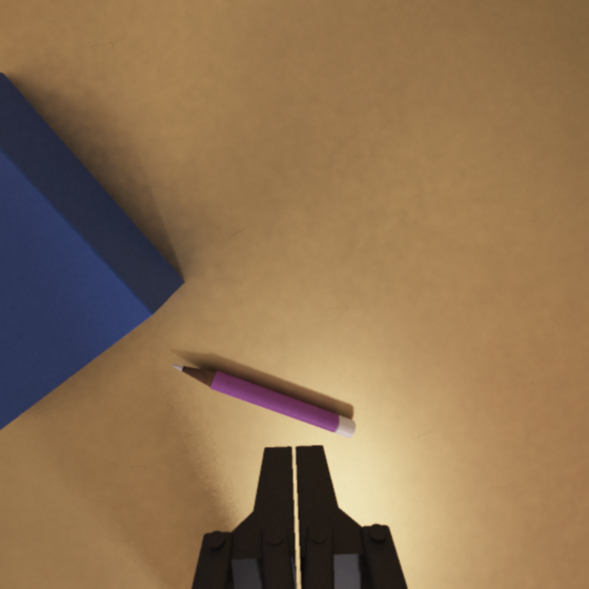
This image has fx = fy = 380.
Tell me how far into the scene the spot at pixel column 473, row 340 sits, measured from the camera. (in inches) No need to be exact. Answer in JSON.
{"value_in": 10}
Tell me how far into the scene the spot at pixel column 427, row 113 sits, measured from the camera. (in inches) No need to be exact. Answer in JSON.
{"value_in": 8}
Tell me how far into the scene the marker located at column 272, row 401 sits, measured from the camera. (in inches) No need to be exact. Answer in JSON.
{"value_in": 10}
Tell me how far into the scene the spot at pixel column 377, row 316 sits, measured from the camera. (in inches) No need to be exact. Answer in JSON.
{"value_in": 9}
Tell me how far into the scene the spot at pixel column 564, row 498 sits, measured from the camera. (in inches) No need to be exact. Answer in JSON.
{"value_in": 11}
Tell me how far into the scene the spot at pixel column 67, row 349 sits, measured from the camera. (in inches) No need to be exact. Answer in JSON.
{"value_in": 7}
